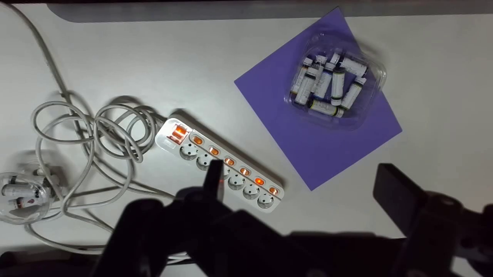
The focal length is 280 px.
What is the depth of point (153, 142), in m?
0.608
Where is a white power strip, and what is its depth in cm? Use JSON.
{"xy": [192, 144], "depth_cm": 60.8}
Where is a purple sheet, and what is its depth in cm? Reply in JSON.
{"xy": [322, 153], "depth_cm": 66.8}
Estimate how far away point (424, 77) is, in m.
0.630
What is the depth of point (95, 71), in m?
0.563
